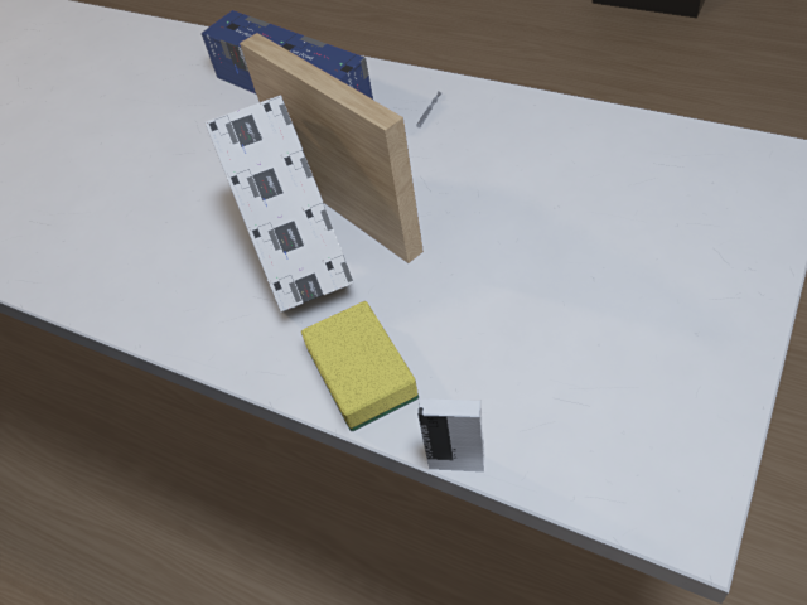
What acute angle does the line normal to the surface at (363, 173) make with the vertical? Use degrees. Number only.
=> 90
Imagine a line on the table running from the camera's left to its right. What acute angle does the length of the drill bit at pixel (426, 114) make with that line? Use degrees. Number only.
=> 65
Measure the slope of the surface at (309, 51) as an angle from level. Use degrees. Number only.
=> 0
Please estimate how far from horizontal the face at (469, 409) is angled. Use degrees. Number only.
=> 1
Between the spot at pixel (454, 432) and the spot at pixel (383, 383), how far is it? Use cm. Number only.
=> 10
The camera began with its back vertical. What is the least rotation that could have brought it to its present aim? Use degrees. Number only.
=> 51
